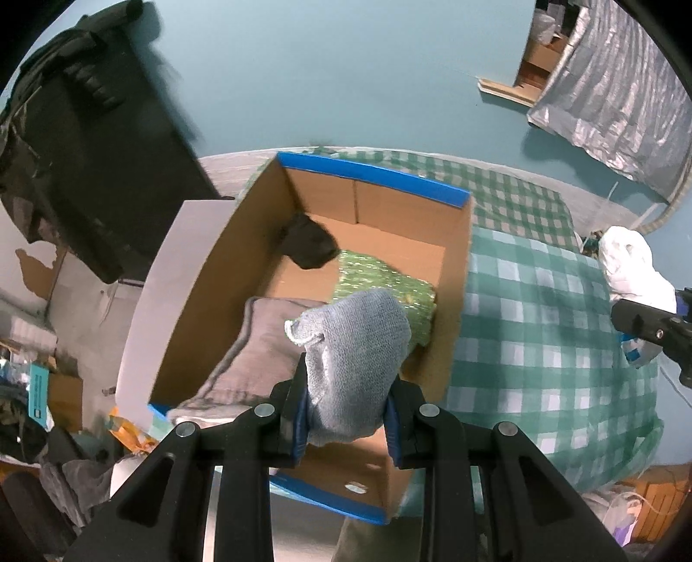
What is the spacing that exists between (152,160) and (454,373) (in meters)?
1.00

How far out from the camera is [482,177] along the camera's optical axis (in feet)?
2.53

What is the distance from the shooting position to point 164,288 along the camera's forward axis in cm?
34.2

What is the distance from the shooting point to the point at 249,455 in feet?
0.18

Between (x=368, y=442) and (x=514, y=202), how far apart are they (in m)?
0.90

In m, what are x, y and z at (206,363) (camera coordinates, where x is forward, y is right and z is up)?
(0.255, -0.151, -0.080)

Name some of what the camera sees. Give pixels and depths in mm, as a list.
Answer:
- open cardboard box (381, 203): 302 mm
- grey knit sock (353, 359): 89 mm

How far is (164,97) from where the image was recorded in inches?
22.47

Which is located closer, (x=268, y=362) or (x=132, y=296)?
(x=268, y=362)

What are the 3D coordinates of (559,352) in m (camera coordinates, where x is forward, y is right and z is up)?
(0.271, 0.300, -0.086)

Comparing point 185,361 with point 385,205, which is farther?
point 385,205

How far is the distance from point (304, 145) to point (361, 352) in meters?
0.93

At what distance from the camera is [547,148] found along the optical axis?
1.995ft

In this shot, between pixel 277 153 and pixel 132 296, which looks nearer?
pixel 277 153

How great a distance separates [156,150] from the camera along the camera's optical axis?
637mm

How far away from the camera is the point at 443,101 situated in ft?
1.93

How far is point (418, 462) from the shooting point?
6.4 centimetres

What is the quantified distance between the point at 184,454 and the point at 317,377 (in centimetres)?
5.3
